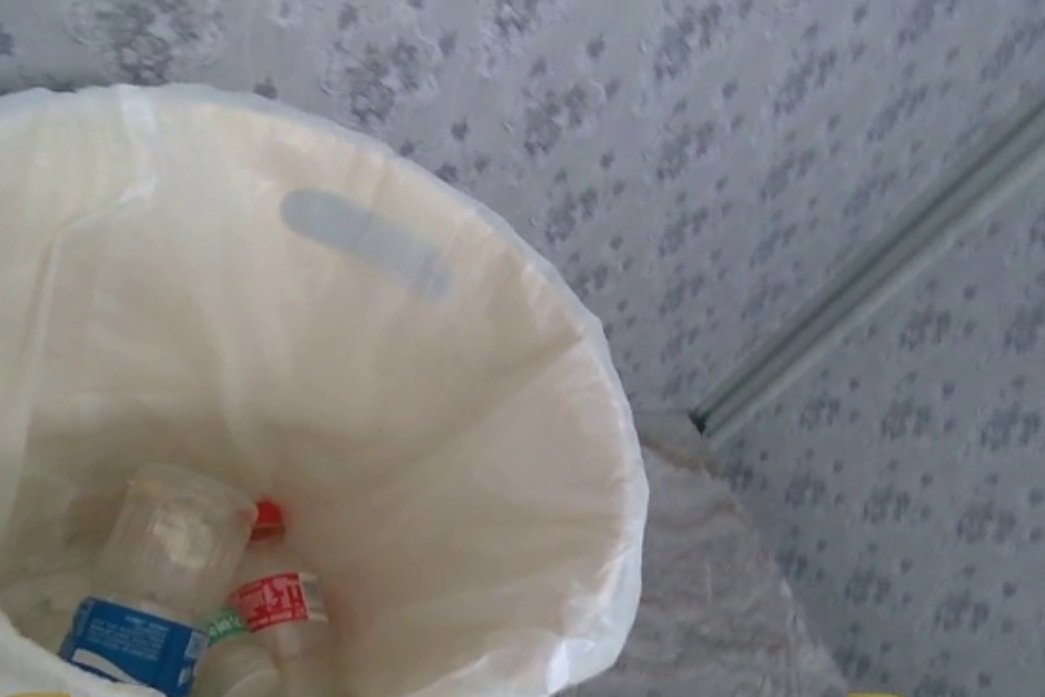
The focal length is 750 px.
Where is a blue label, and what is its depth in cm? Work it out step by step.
Pixel: (138, 644)
Edge pixels: (73, 628), (195, 666)
Size in the image = sqrt((195 - 73)**2 + (666 - 628)**2) = 128 px
Actual size ~ 5.4 cm
Distance from the camera = focal length * actual size / size in the image = 750 * 5.4 / 128 = 31.6 cm
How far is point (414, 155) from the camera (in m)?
0.44
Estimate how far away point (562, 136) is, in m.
0.46
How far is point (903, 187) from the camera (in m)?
0.64
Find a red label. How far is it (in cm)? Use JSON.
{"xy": [276, 600], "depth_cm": 44.9}
